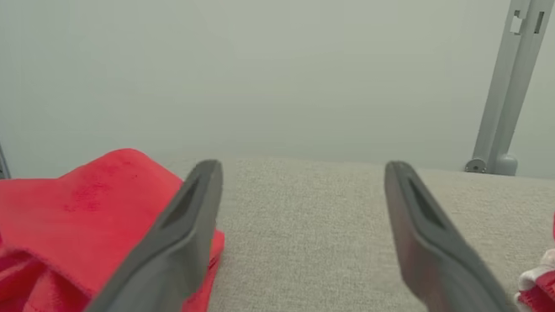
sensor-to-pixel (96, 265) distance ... 0.22 metres
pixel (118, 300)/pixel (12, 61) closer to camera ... pixel (118, 300)
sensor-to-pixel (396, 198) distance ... 0.10 metres
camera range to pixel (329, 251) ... 0.32 metres
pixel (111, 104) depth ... 0.79 metres
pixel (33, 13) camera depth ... 0.72 metres
